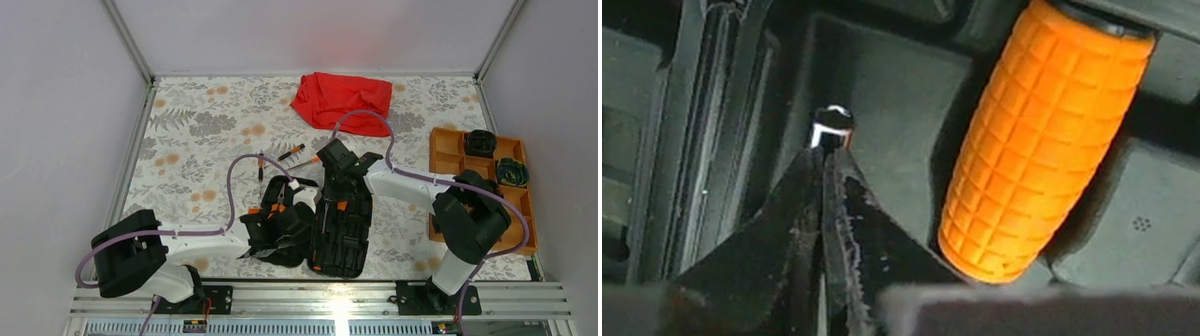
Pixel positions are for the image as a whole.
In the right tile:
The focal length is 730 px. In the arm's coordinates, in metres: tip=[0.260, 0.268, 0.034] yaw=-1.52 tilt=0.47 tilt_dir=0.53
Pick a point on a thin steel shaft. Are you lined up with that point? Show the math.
Thin steel shaft: at (831, 125)
Spot straight below the gripper: (841, 129)
Offset right in the image ≈ 0.000 m
Offset up in the image ≈ 0.008 m
Image right, in the arm's axes = (cos(yaw), sin(yaw)) = (cos(-1.52), sin(-1.52)) = (0.051, -0.999)
Image up, in the arm's axes = (-sin(yaw), cos(yaw)) = (0.999, 0.051)
Move = offset right × image right + offset up × image up = 0.000 × (0.051, -0.999) + 0.008 × (0.999, 0.051) = (0.008, 0.000) m
Target = tip + move = (0.260, 0.268) + (0.008, 0.000) = (0.268, 0.268) m
Distance to move = √(0.008² + 0.000²) = 0.008 m
Lined up (within 0.02 m)? 0.008 < 0.02, so yes
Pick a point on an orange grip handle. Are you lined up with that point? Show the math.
Orange grip handle: at (1045, 133)
Spot straight below the gripper: (841, 129)
Offset right in the image ≈ 0.042 m
Offset up in the image ≈ 0.013 m
Image right, in the arm's axes = (cos(yaw), sin(yaw)) = (cos(-1.52), sin(-1.52)) = (0.051, -0.999)
Image up, in the arm's axes = (-sin(yaw), cos(yaw)) = (0.999, 0.051)
Move = offset right × image right + offset up × image up = 0.042 × (0.051, -0.999) + 0.013 × (0.999, 0.051) = (0.015, -0.041) m
Target = tip + move = (0.260, 0.268) + (0.015, -0.041) = (0.275, 0.227) m
Distance to move = √(0.015² + (-0.041)²) = 0.044 m
Lined up (within 0.02 m)? 0.044 ≥ 0.02, so no
